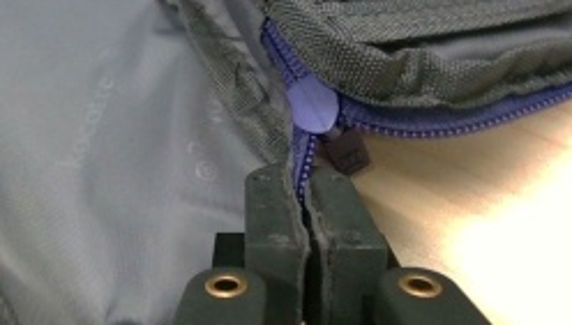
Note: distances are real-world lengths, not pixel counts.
Distance (the point at (x=453, y=247), the point at (x=14, y=171))	12.9 cm.
the point at (x=453, y=247) distance from viewpoint	13.3 cm.
the point at (x=185, y=116) distance from lens	14.6 cm.
real distance the point at (x=326, y=190) to the point at (x=349, y=84)	2.0 cm.
measured depth of the point at (x=337, y=100)	9.5 cm.
the point at (x=176, y=104) vs the point at (x=349, y=84) nearer camera	The point at (x=349, y=84).
